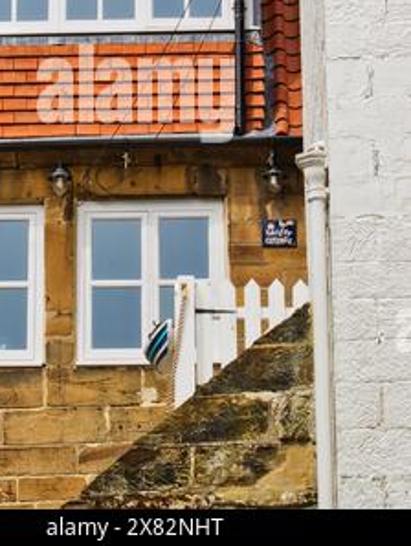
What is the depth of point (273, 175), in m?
13.12
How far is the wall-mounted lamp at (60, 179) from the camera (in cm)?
1332.8
